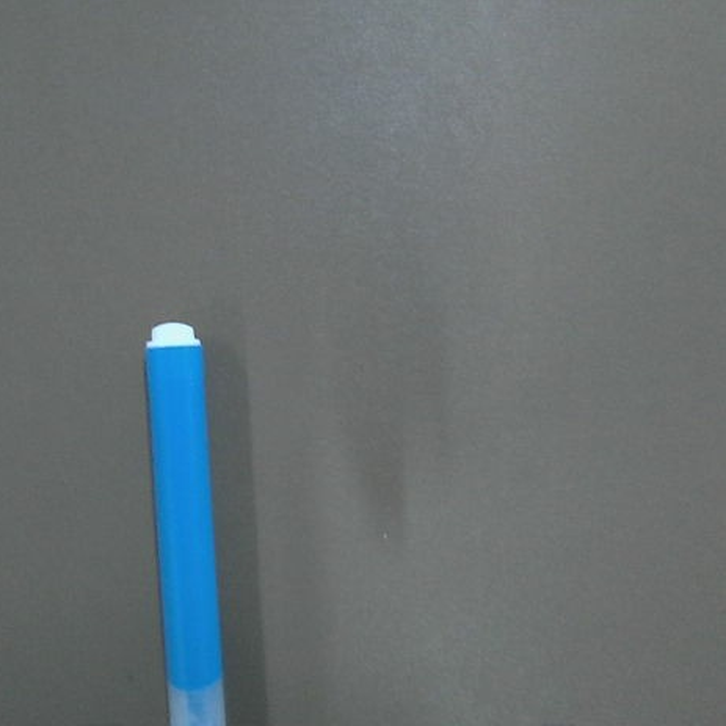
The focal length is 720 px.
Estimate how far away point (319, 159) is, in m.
0.20
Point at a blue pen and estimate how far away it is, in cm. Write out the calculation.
Position in the image: (179, 436)
Edges: (158, 526), (212, 523)
Size in pixels = sqrt((212 - 158)**2 + (526 - 523)**2) = 54 px
Real size ~ 1.5 cm
Distance = focal length * real size / size in pixels = 720 * 1.5 / 54 = 20.0 cm
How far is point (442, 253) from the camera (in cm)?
20.4
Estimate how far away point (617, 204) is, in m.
0.20
